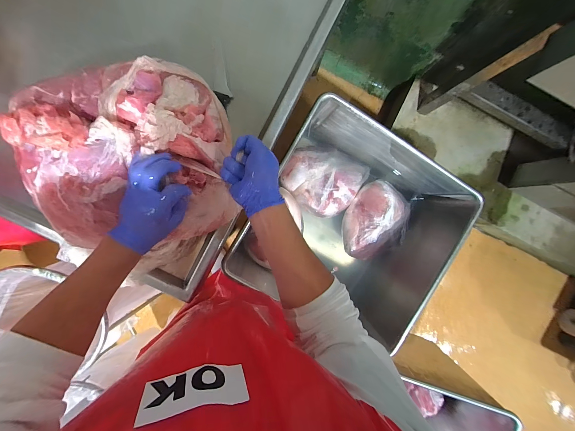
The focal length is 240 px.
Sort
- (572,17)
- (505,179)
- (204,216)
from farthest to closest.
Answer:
1. (505,179)
2. (572,17)
3. (204,216)

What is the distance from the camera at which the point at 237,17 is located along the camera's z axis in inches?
23.72

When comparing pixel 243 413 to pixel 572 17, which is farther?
pixel 572 17

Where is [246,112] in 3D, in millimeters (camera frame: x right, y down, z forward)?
(-102, -257, 607)

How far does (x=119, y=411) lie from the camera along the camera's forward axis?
215mm

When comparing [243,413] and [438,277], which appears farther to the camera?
[438,277]

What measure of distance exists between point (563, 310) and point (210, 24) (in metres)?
2.044

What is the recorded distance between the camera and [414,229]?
1065 millimetres

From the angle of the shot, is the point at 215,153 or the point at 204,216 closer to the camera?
the point at 215,153

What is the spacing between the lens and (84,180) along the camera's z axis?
36.6cm

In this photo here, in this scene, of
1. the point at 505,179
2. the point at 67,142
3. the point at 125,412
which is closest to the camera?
the point at 125,412

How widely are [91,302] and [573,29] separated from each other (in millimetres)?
1108

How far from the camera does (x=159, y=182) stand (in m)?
0.353

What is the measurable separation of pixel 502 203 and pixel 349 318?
1.377m

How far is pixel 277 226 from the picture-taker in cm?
39.0

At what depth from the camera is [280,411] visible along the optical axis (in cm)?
21.5

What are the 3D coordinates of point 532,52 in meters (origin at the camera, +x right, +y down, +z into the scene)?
(0.682, -0.456, 0.679)

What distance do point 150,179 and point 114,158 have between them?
7.8cm

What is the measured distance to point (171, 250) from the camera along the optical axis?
0.586 meters

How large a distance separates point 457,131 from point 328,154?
2.453ft

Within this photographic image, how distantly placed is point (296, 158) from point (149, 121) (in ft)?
2.205

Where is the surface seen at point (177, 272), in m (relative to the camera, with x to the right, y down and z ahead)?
(-0.273, 0.141, 0.606)

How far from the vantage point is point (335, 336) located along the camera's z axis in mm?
358
